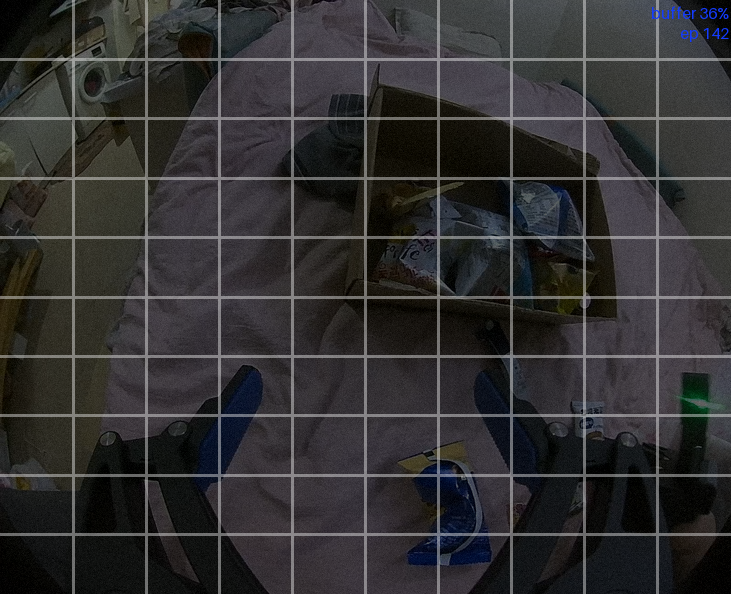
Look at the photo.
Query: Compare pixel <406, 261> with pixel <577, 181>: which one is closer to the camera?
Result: Pixel <406, 261>, I think.
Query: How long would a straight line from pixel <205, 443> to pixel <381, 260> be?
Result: Straight line: 190 millimeters.
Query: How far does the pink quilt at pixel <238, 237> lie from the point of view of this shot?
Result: About 268 millimeters.
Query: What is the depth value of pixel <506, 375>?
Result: Pixel <506, 375> sits about 234 millimeters away.
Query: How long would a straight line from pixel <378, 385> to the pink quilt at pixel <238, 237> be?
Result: Estimated: 201 millimeters.
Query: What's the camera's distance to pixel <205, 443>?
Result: It's roughly 63 millimeters from the lens.
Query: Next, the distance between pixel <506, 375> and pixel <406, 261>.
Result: It comes to 146 millimeters.
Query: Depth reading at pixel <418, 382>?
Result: 231 millimeters, roughly.
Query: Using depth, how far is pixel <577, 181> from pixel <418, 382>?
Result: About 312 millimeters apart.
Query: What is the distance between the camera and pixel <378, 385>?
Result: Depth: 224 millimeters.
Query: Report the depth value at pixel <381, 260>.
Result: Pixel <381, 260> sits about 229 millimeters away.
